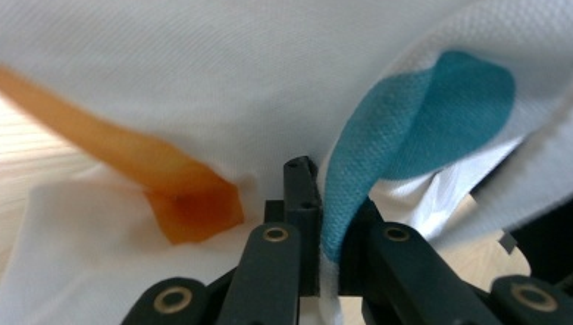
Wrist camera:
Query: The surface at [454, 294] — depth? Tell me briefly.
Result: About 0.053 m from the camera.
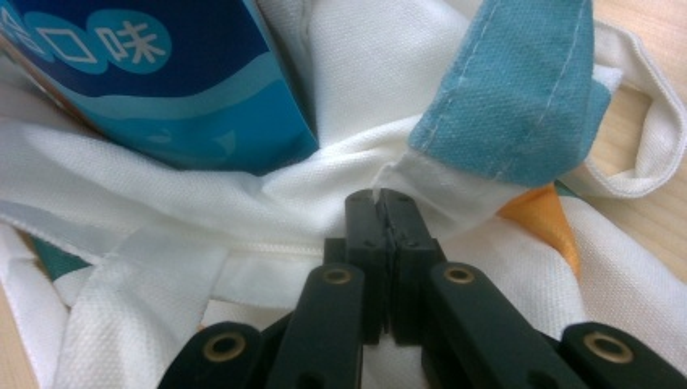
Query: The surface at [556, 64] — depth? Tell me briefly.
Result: About 0.083 m from the camera.
